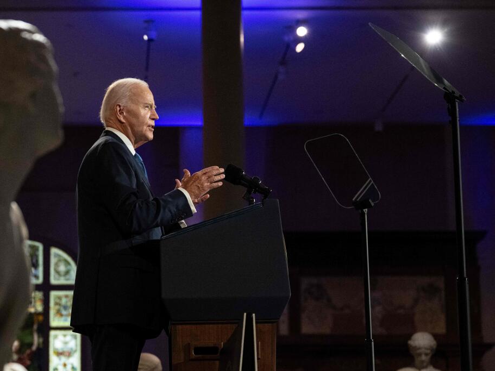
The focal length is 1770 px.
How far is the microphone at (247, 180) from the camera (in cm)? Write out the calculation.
Edge pixels: (224, 169), (270, 194)
Physical size across the view ≈ 16.9 cm
Size in pixels = √((270 - 224)² + (194 - 169)²) = 52 px
Depth = focal length · physical size / size in pixels = 1770 · 16.9 / 52 = 575.2 cm
